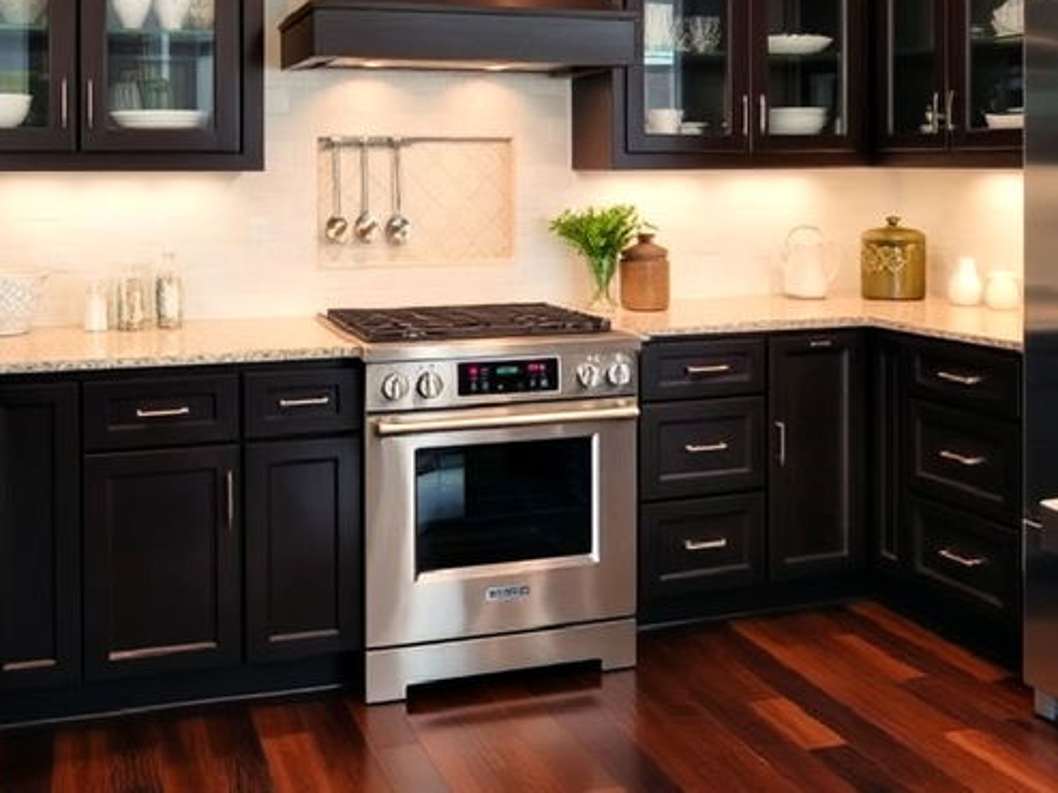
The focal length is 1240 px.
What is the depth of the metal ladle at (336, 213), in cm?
398.4
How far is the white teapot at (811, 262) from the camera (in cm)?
430.9
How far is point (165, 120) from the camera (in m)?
3.525
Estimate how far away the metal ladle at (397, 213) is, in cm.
405.1
